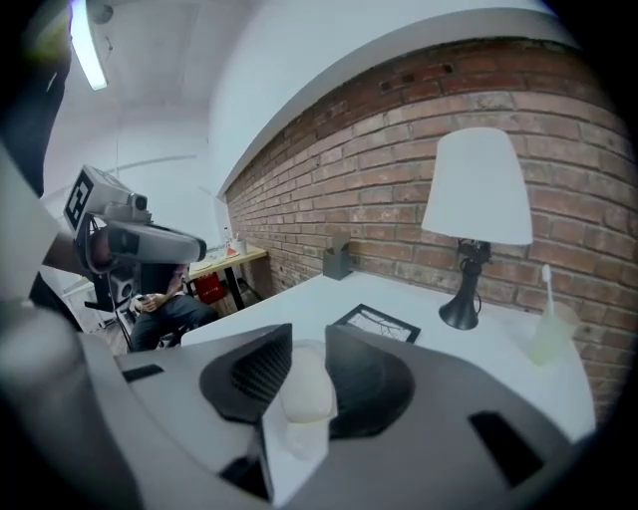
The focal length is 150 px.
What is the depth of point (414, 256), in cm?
40.3
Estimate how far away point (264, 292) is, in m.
1.559
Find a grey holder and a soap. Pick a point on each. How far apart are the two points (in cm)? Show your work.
Grey holder: at (338, 261), depth ≈ 50.6 cm
Soap: at (307, 390), depth ≈ 18.1 cm
Gap in the image plane ≈ 20.4 cm
Depth gap = 50.6 - 18.1 = 32.5 cm
Straight-line distance = sqrt(gap in the image plane^2 + depth gap^2) = sqrt(20.4^2 + 32.5^2) = 38.4 cm
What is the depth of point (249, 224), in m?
1.378
